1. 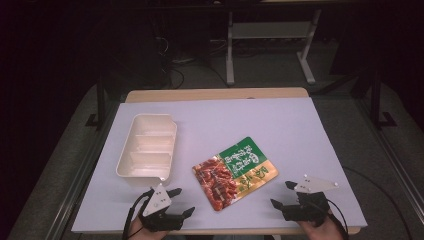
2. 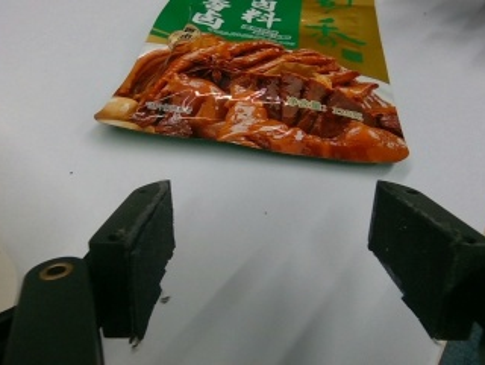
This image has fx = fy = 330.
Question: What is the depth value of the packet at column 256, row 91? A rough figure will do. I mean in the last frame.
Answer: 189 millimeters

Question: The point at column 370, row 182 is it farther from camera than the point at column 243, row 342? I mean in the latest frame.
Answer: yes

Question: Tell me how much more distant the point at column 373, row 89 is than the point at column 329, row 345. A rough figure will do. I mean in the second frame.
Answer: 81 millimeters

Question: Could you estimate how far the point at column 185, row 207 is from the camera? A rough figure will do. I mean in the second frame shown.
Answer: 157 millimeters

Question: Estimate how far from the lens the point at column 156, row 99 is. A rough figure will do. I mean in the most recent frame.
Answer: 188 millimeters

